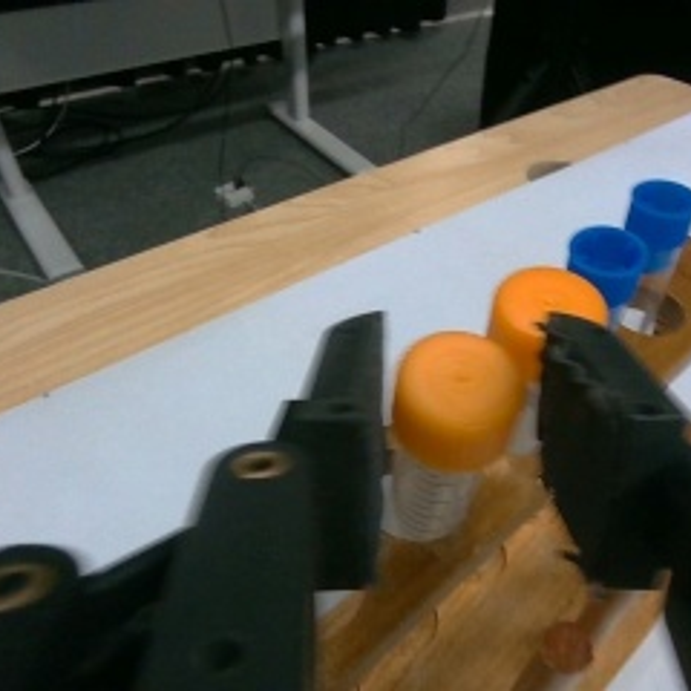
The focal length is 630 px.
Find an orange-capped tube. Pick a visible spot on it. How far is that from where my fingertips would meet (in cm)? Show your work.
Where the fingertips would meet: pixel (458, 388), depth ≈ 11.4 cm
Orange-capped tube: pixel (459, 393), depth ≈ 8.5 cm
Ahead = object depth - fingertip depth = 8.5 - 11.4 = -2.9 cm
Right of the fingertips ≈ -0.2 cm
Down from the fingertips ≈ -0.1 cm
Distance = √(ahead² + right² + down²) = √((-2.9)² + (-0.2)² + (-0.1)²) = 2.9 cm
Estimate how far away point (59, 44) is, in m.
1.36
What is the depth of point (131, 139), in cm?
171.8
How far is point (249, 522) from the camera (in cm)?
6.1
